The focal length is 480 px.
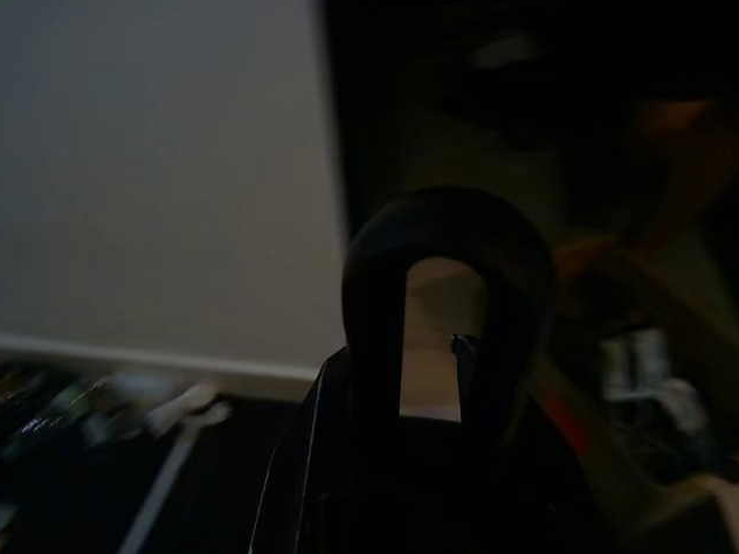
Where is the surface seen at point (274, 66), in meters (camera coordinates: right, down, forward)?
(-0.087, -0.191, 0.426)

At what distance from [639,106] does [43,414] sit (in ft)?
3.502

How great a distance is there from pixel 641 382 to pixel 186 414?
68.2cm

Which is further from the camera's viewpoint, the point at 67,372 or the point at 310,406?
the point at 67,372

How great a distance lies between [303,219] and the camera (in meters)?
0.530

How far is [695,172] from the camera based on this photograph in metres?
0.807

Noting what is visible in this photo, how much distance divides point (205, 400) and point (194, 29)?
1.816ft

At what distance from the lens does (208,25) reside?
0.410 meters

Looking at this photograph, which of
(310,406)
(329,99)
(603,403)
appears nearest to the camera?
(310,406)

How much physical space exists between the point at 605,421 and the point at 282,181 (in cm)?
48.4

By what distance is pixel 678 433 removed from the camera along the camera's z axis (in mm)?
644

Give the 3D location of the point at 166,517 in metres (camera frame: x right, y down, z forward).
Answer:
(-0.283, 0.333, 0.659)

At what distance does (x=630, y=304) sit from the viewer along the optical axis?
0.810m

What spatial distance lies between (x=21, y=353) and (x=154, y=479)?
33.8cm

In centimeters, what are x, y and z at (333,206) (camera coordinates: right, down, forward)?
(-4.0, -7.7, 51.4)

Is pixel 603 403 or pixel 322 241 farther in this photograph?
pixel 603 403

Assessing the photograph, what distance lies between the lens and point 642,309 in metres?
0.799

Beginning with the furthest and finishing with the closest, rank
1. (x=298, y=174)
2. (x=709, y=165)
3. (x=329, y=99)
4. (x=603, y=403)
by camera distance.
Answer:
(x=709, y=165) → (x=603, y=403) → (x=298, y=174) → (x=329, y=99)

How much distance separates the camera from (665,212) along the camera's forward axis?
2.801 ft

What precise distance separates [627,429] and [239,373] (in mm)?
576

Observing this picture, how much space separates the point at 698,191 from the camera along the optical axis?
2.706 feet

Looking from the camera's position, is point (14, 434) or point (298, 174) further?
point (14, 434)

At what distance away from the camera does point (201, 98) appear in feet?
1.497
